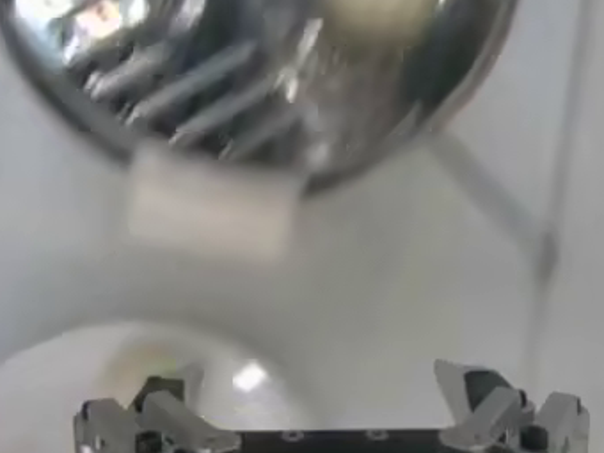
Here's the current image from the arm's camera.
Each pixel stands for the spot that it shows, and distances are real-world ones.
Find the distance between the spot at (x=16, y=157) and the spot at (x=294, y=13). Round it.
25cm

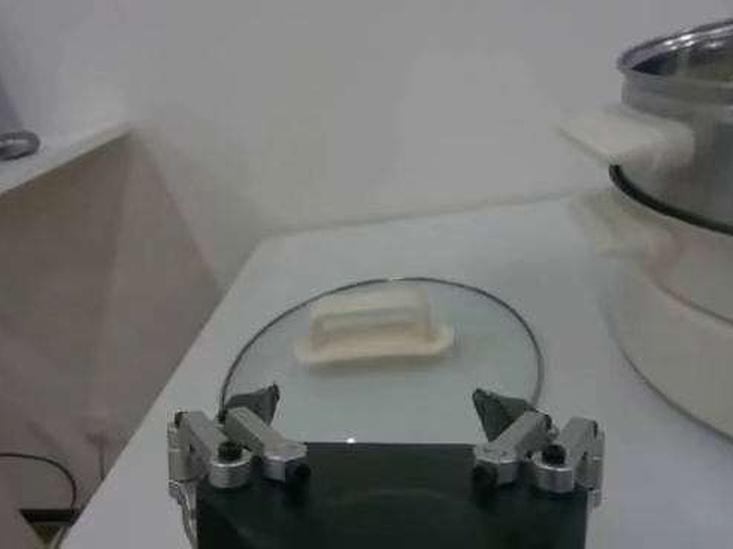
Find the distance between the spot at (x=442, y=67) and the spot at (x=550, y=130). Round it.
16cm

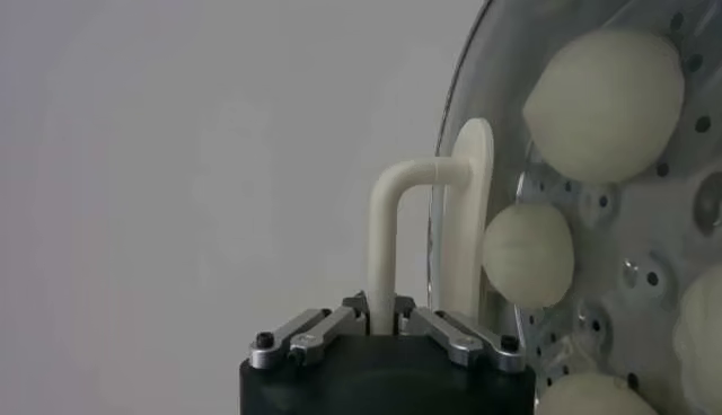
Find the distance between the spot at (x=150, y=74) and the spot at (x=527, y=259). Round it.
50cm

